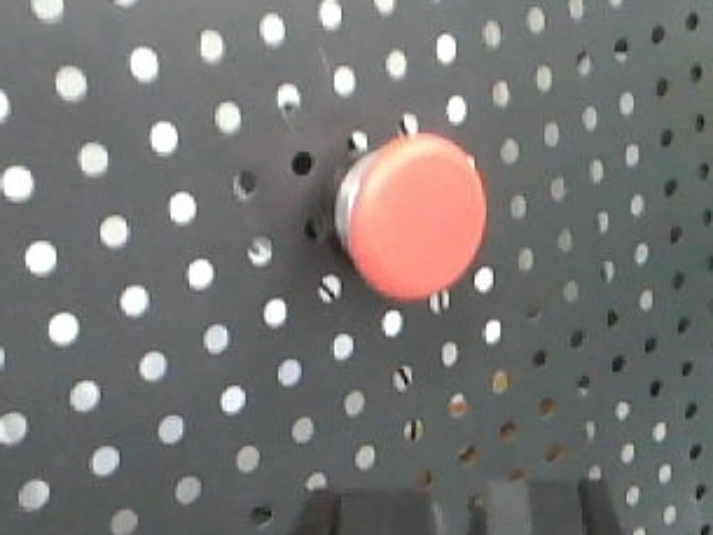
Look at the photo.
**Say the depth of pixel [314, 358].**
28.6 centimeters

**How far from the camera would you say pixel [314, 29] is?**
27.2 centimeters

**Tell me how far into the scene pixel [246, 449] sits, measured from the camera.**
27.9 centimeters

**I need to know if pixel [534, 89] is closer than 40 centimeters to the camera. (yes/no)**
Yes

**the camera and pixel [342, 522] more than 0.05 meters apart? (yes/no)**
Yes

